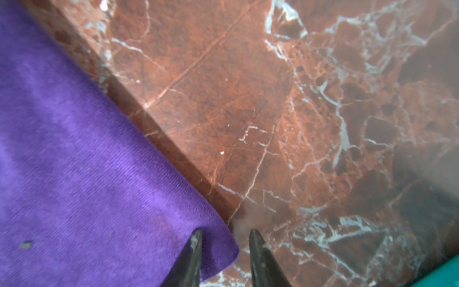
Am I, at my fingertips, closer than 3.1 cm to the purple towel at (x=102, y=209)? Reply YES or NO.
NO
